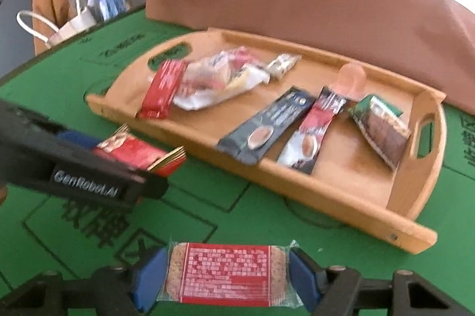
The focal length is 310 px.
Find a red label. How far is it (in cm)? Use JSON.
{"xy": [227, 276], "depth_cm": 13.3}
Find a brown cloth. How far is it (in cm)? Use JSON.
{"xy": [400, 26], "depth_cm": 38.6}
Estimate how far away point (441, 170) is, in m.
0.261
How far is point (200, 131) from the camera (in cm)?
30.0
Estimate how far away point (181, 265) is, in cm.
13.6
